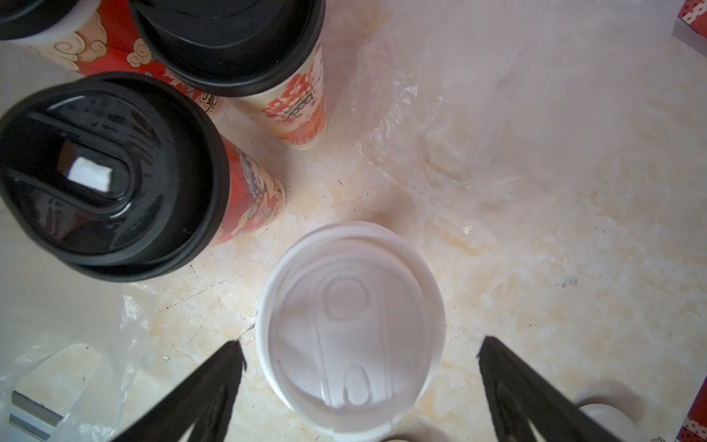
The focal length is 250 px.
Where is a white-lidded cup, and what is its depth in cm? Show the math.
Pixel: (350, 323)
Edges: (286, 403), (415, 252)
Apparent size = √((415 − 286)² + (403 − 252)²) = 199 px
Physical size ≈ 8.3 cm
Distance from the camera = focal length × physical size / apparent size = 250 × 8.3 / 199 = 10.4 cm
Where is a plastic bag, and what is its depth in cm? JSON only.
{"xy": [484, 95], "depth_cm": 29.3}
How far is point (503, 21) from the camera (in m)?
0.29
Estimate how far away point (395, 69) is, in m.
0.29
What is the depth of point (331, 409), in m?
0.10
